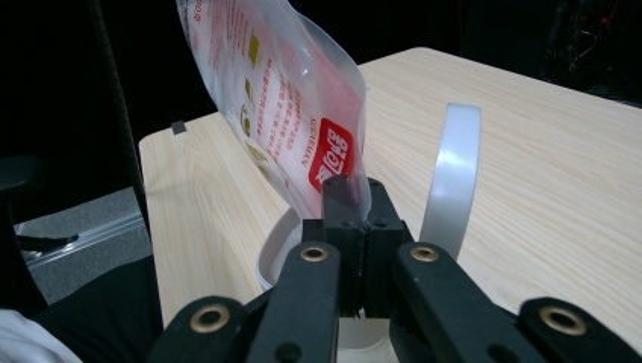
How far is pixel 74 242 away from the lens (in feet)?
4.107

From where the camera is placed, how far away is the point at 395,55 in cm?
68.7

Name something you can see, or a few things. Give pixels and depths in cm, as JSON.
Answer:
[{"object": "bag", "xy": [280, 91], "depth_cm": 11.8}, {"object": "white lid", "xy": [455, 174], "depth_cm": 9.8}]

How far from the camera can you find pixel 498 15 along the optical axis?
4.433 feet

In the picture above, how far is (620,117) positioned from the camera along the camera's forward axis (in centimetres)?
40.7

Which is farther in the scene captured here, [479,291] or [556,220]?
[556,220]

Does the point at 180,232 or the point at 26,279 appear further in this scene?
the point at 26,279

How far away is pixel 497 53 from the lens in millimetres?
1420

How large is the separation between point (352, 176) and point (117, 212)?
1.525m

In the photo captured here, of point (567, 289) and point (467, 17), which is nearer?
point (567, 289)

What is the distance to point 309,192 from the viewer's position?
134mm

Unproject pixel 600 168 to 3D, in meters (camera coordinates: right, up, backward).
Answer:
(0.292, 0.013, -0.341)

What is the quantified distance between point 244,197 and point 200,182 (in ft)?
0.250

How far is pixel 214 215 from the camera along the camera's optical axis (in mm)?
366

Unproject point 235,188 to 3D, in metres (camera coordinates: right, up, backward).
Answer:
(-0.103, -0.009, -0.400)

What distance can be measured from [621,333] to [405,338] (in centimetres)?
24.2

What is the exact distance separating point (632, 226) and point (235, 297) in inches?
13.60

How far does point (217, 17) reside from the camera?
138 mm
